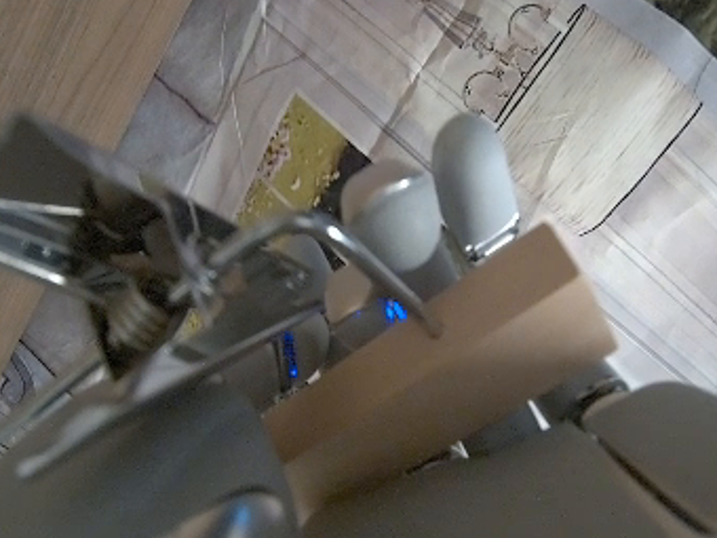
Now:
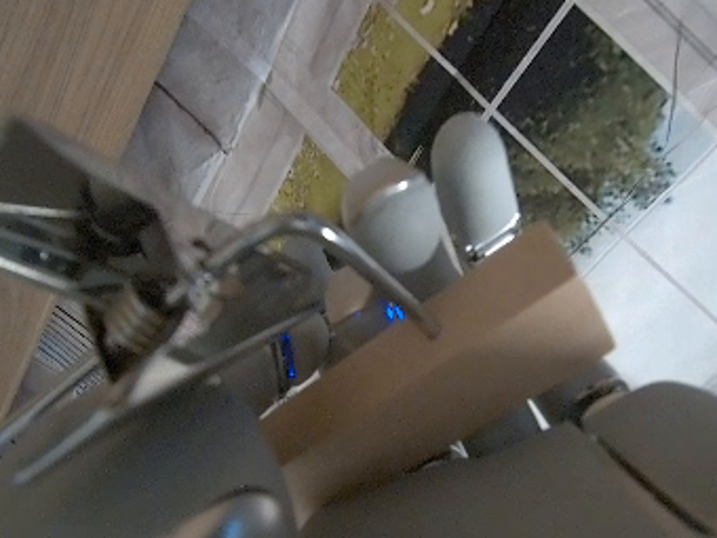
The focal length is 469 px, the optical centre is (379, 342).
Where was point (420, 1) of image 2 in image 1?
[290, 181]
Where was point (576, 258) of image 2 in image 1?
hidden
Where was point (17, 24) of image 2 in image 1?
out of view
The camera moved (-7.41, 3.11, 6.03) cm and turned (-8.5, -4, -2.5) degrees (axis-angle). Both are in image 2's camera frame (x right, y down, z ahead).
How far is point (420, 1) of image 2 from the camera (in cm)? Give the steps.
Same point in image 1: (290, 181)
Lens distortion: small, but non-square pixels can throw off triangulation
Depth ≈ 34.4 cm
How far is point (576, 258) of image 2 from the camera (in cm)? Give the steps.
Same point in image 1: hidden, so can't triangulate
Depth ≈ 35.8 cm
